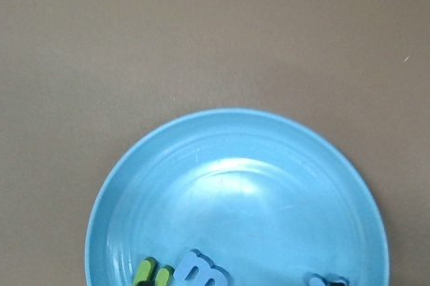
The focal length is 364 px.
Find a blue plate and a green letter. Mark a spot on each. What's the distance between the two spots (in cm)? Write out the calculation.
Blue plate: at (243, 129), depth ≈ 24.2 cm
Green letter: at (150, 270), depth ≈ 25.5 cm
Gap across the image ≈ 11.8 cm
Depth gap = 25.5 - 24.2 = 1.3 cm
Straight-line distance = √(gap across the image² + depth gap²) = √(11.8² + 1.3²) = 11.9 cm
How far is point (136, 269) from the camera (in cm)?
25.8
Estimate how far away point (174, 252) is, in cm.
25.8
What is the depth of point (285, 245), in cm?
24.7
